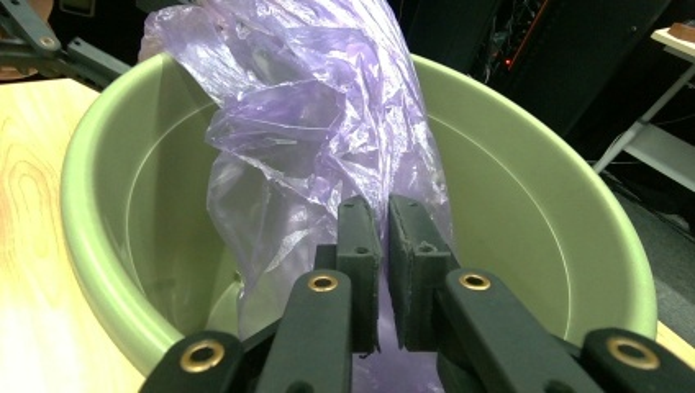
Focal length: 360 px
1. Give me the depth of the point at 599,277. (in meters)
Looks like 0.153 meters.
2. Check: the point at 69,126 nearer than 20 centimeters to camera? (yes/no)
no
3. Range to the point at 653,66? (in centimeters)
The depth is 138.0 centimeters.
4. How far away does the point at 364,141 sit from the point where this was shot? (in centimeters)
Around 12.5 centimeters.
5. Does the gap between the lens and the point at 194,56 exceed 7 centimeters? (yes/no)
yes
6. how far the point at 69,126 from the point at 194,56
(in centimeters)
About 34.5 centimeters.
